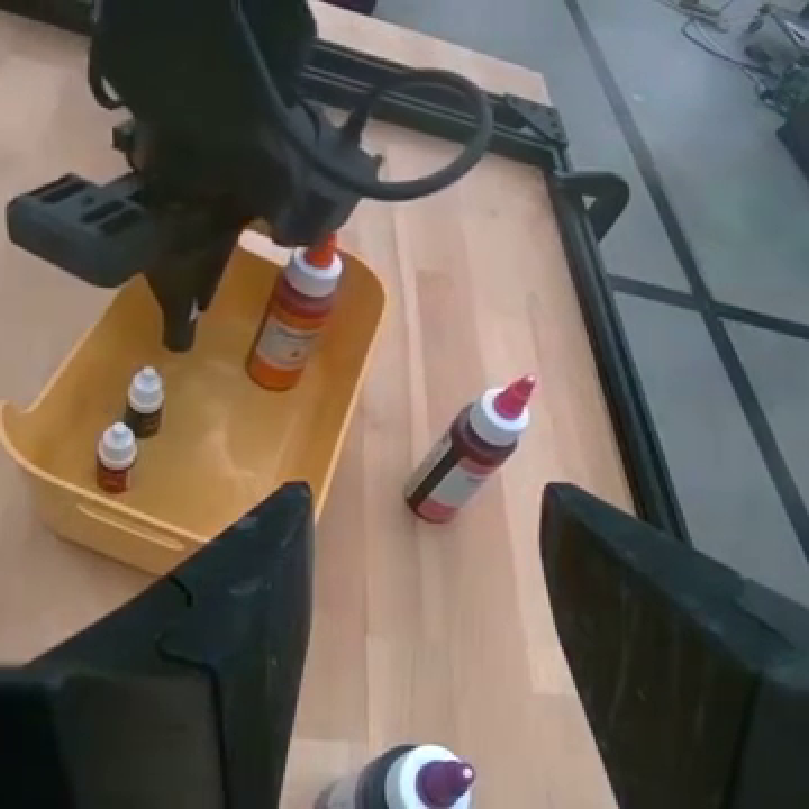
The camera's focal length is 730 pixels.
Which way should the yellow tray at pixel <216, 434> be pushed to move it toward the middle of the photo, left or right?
right
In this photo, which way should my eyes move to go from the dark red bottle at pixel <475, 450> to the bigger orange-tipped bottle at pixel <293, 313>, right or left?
left
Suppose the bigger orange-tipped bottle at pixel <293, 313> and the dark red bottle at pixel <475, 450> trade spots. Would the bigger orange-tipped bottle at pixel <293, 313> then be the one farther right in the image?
yes
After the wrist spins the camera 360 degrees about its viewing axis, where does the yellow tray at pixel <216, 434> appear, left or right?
left
